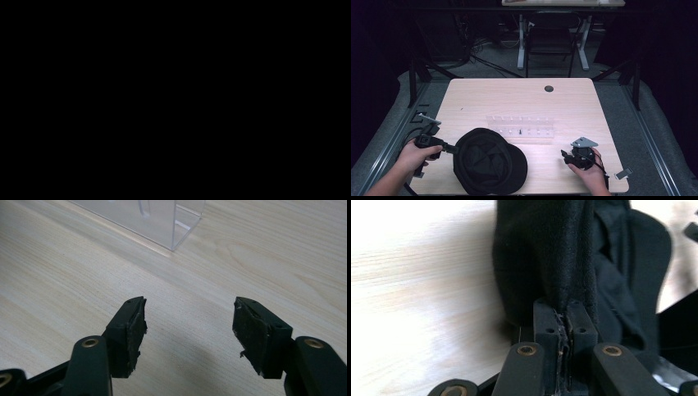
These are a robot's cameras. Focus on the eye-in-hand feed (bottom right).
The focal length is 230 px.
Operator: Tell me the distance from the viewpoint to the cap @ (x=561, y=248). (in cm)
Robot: 9.8 cm
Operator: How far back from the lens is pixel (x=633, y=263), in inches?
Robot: 12.5 in
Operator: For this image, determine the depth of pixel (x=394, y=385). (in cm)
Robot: 16.6 cm
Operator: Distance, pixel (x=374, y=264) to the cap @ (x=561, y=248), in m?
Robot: 0.131 m
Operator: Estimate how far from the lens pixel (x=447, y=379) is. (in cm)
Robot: 18.7 cm
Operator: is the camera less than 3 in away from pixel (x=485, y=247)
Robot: no
